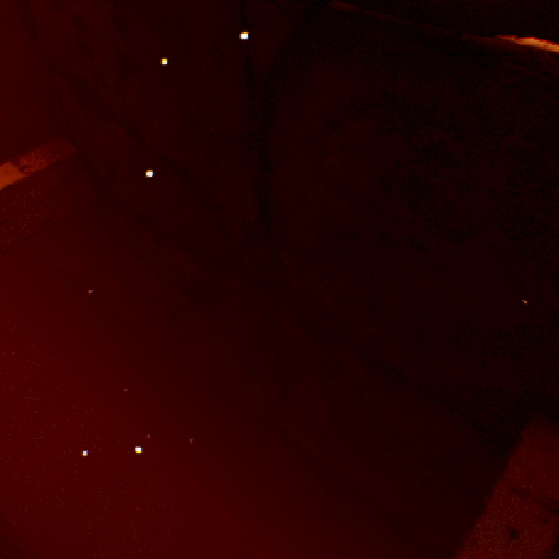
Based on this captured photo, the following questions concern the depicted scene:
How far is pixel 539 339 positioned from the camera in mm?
2961

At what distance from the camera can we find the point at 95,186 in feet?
18.8

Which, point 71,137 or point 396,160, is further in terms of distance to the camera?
point 71,137

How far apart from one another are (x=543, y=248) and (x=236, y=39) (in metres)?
2.05

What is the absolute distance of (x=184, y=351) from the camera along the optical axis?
704 centimetres

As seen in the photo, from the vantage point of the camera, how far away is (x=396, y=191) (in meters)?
3.03

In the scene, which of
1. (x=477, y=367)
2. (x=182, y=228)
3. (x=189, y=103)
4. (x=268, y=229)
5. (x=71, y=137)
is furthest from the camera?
(x=71, y=137)

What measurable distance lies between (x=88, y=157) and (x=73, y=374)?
889 cm

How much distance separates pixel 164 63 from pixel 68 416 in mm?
10420

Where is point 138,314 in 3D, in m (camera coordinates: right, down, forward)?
(-1.80, 0.45, 7.31)

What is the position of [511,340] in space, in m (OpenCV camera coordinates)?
(1.39, 0.36, 3.09)

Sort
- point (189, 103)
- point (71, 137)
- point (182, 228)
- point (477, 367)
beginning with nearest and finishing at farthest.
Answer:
point (477, 367)
point (189, 103)
point (182, 228)
point (71, 137)

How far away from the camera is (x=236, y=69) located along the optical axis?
326 cm

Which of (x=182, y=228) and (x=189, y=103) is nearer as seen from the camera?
(x=189, y=103)

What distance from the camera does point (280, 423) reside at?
20.7 feet

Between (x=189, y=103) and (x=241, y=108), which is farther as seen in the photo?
(x=189, y=103)

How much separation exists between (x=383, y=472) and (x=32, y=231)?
4126 mm

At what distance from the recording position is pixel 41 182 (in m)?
5.29

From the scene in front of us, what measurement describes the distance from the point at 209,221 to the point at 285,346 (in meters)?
1.36

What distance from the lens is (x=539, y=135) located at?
2.26m

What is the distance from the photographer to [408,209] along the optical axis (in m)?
3.03

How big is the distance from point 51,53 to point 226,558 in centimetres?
886

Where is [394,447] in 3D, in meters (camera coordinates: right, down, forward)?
(1.05, 1.49, 4.73)
